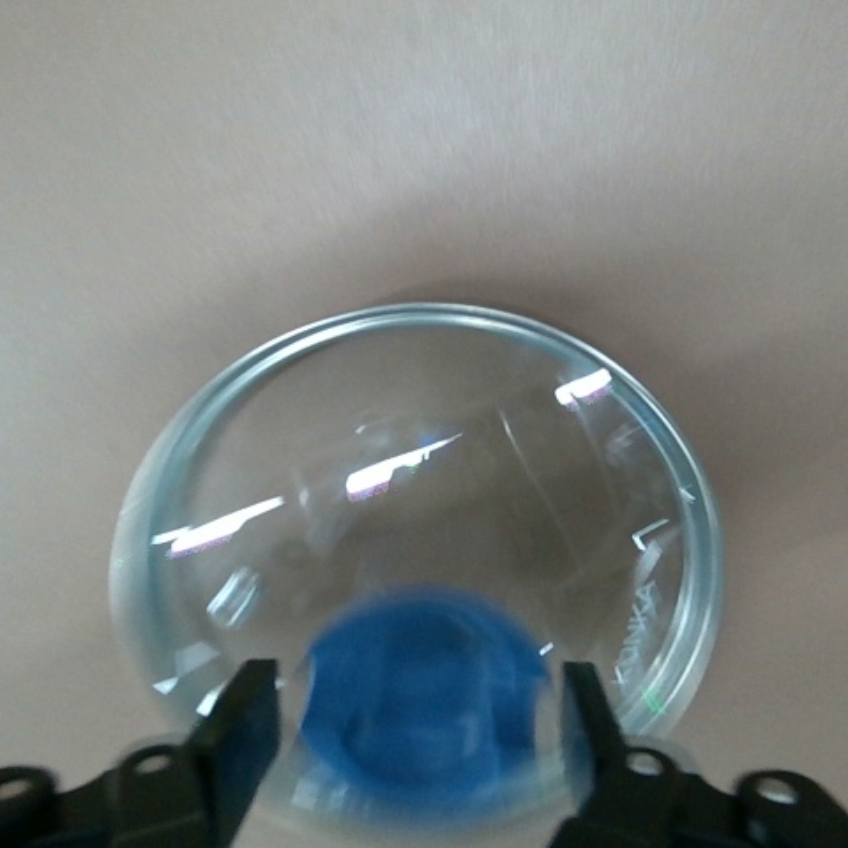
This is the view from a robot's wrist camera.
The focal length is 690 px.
Is the lid located at (x=423, y=460) beyond where the jaws end up after a 0.025 m advance along their pointing direction?
1: No 2: Yes
2
Point the gripper at the lid located at (x=423, y=460): going by the camera picture, up or down?
1: down 2: up
2
